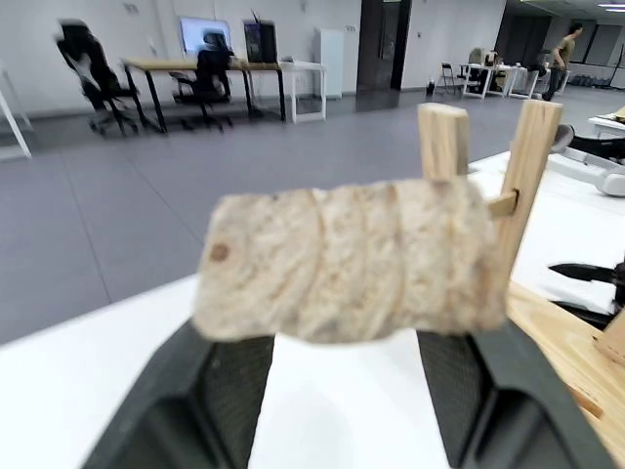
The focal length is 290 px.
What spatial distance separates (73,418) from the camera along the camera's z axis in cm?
26.1

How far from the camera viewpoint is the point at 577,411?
50 mm

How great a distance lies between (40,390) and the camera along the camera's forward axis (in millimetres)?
278

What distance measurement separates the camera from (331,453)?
0.248 metres

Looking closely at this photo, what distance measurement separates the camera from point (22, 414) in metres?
0.259

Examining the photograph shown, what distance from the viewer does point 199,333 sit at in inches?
2.42

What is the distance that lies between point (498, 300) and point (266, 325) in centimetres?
4.7

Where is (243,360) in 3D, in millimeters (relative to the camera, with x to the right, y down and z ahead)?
(-21, 26, 70)

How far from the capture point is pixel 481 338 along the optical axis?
2.36 inches

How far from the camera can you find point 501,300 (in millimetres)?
61

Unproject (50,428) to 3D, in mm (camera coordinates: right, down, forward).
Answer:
(-243, 154, 252)

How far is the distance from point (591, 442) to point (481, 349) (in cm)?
2.0

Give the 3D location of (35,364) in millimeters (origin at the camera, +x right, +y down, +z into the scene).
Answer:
(-301, 117, 299)

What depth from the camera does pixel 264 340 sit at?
0.262 ft

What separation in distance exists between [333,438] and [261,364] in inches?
8.74
